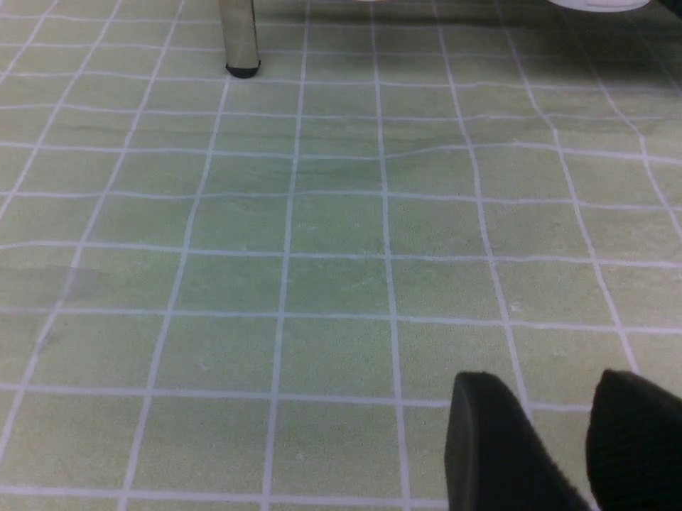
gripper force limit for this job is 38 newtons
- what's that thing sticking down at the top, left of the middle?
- a metal leg with a black foot
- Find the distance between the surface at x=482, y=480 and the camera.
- 8.1cm
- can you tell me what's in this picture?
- a greenish tiled floor with pale grid lines, a metal leg standing at the top, and two dark gripper fingers at the bottom right.
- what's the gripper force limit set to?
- 38 newtons
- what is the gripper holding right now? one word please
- nothing
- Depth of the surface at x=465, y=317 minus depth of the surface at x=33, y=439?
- 5.4cm
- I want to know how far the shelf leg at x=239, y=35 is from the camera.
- 39.8cm
